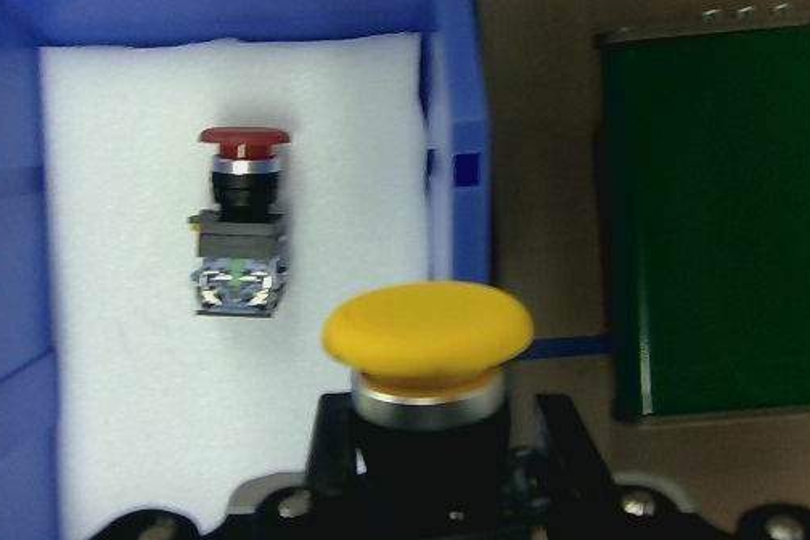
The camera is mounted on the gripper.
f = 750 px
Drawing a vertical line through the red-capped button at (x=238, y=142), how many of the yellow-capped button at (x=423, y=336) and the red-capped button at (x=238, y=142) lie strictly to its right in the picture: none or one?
One
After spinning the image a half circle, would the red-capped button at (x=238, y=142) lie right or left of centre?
Right
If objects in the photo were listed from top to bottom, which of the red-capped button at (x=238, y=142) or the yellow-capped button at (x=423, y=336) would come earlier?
The red-capped button
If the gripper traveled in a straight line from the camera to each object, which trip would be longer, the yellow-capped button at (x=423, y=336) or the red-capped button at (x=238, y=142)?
The red-capped button
